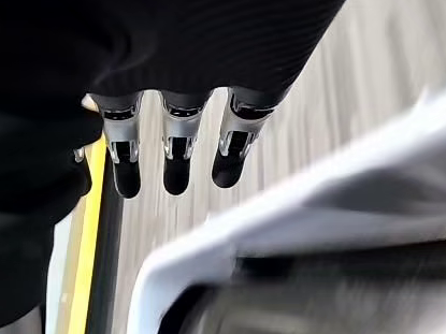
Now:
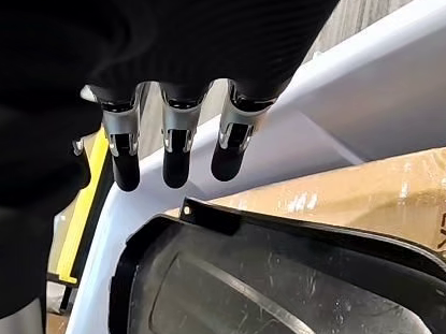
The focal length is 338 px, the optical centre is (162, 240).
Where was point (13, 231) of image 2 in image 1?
on the gripper
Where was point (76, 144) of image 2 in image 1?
on the gripper
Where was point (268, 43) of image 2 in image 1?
on the gripper
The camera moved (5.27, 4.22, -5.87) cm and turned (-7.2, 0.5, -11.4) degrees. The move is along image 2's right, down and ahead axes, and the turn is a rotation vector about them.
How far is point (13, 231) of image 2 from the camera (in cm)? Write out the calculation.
Match in image 1: it moves with the camera, so can't triangulate
Estimated depth ≈ 5.7 cm
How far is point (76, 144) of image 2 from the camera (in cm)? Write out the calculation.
Match in image 1: it moves with the camera, so can't triangulate
Estimated depth ≈ 6.4 cm
